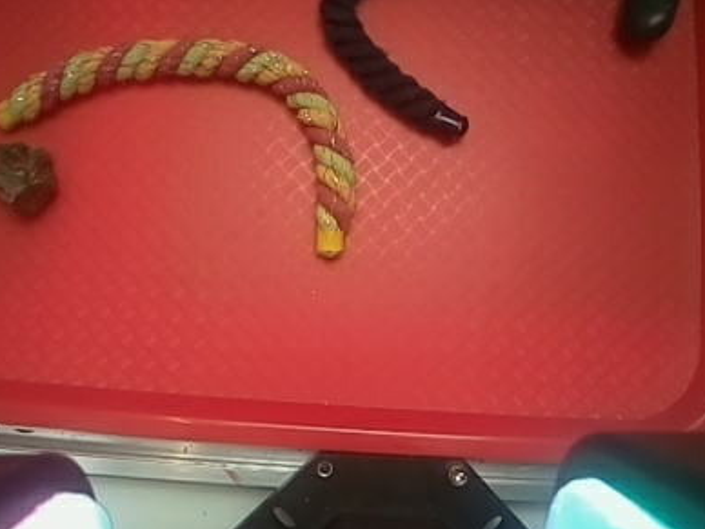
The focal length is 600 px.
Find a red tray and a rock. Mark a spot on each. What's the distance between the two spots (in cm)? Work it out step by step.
Red tray: pixel (304, 351), depth ~ 28.7 cm
Rock: pixel (19, 177), depth ~ 27.1 cm
Difference across the image ~ 15.4 cm
Depth difference = 28.7 - 27.1 = 1.6 cm
Straight-line distance = sqrt(difference across the image**2 + depth difference**2) = sqrt(15.4**2 + 1.6**2) = 15.5 cm
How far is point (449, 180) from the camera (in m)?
0.293
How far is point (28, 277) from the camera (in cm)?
29.5
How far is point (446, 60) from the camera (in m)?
0.297
